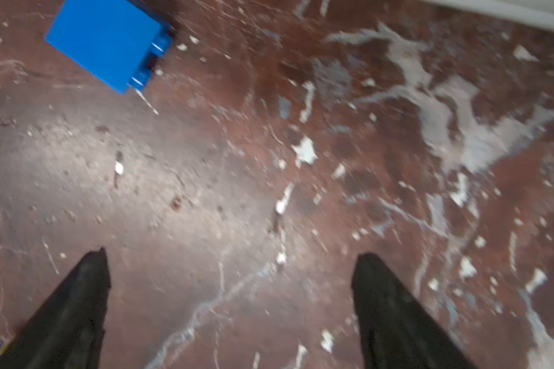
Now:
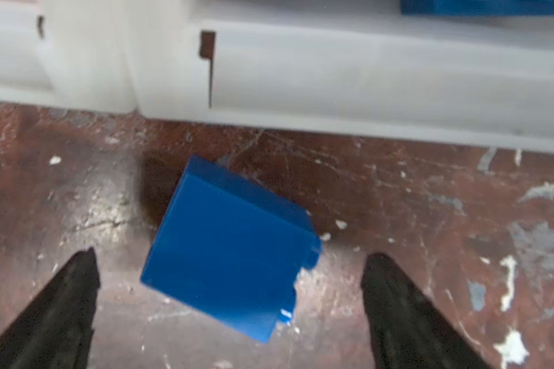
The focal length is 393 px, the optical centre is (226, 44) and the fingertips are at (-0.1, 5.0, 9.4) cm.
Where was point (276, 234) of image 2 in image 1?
[135, 23]
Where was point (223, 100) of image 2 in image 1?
out of view
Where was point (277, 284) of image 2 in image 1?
[131, 58]
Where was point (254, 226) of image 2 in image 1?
[123, 13]
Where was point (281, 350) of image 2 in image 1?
[144, 121]
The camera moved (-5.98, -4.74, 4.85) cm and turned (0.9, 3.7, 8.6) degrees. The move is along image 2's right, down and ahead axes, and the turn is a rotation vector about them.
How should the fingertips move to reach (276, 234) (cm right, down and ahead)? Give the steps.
Match in image 1: (135, 23)
Lens distortion: small
Corrected for the turn = (135, 23) rotated by (-0.9, -3.7, -8.6) degrees = (106, 45)
Disparity in y = 45 - 234 = -189 px
Pixels from centre = 45 - 44 = 1 px
Depth = (focal length * move down - pixels from centre * move ahead) / disparity = (393 * (-4.74) - 1 * 4.85) / (-189) = (-1862.82 - 4.85) / (-189) = -1867.67 / (-189) = 9.9 cm
Right of the camera ≈ 1.3 cm
Down from the camera ≈ 4.5 cm
Offset = (right, down, depth) - fingertips = (1.3, 4.5, 9.9) - (-0.1, 5.0, 9.4) = (1.4, -0.5, 0.5) cm
Would closing now pinch that exact spot? maybe
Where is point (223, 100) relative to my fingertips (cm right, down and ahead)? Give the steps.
Match in image 1: out of view, so can't triangulate
Estimated depth ≈ 8.0 cm
Right of the camera = (x - centre x) * depth / focal length = (223 - 226) * 8.0 / 393 = -0.1 cm
Down from the camera = (y - centre y) * depth / focal length = (100 - 44) * 8.0 / 393 = 1.1 cm
Offset = (right, down, depth) - fingertips = (-0.1, 1.1, 8.0) - (-0.1, 5.0, 9.4) = (0.0, -3.9, -1.4) cm
Would closing now pinch that exact spot? no
